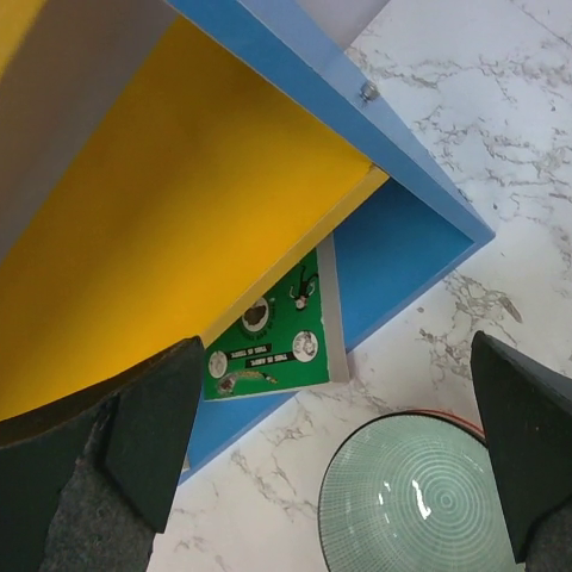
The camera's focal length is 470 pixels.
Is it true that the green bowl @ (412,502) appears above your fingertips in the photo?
no
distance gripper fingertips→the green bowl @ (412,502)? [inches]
6.7
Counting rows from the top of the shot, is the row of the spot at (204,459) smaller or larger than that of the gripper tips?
larger
